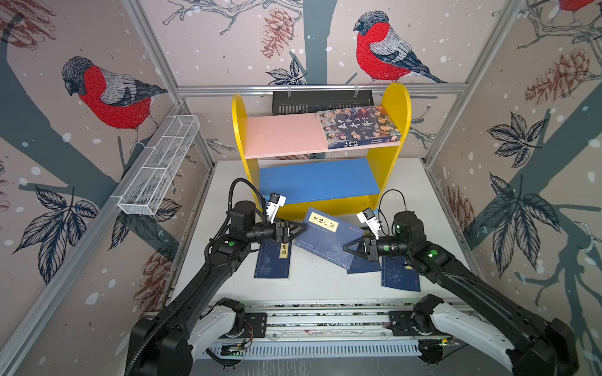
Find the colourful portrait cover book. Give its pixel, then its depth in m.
(363, 126), 0.734 m
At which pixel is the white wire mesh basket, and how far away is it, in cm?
(146, 192), 71.5 cm
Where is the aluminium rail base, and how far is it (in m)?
(321, 328), 0.746 m
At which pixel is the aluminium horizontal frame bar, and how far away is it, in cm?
(187, 90), 92.6 cm
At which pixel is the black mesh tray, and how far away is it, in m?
(298, 102), 0.962 m
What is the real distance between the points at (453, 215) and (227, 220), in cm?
100.1
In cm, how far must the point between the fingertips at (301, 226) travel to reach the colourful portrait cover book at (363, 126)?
38.0
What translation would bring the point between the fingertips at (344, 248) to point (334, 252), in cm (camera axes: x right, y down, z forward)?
-3.1, 1.1, -0.6
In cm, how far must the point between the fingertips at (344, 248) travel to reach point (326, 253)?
5.5
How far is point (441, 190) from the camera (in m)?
1.156
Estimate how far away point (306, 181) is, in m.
0.961
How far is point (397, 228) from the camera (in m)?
0.601
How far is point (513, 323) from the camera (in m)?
0.427
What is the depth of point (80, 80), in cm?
57.7
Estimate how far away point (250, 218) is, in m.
0.619
